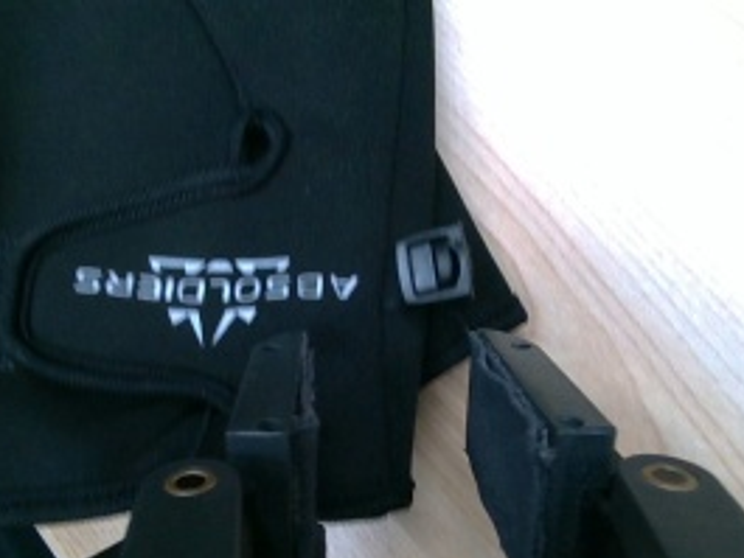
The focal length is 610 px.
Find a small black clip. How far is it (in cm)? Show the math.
Pixel: (433, 250)
Edge pixels: (425, 230), (442, 298)
Size in pixels = sqrt((442 - 425)**2 + (298 - 230)**2) = 70 px
True size ~ 1.2 cm
Distance from the camera = focal length * true size / size in pixels = 610 * 1.2 / 70 = 10.5 cm
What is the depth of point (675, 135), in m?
0.126
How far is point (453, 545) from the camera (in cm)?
12.7
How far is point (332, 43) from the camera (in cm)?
11.0
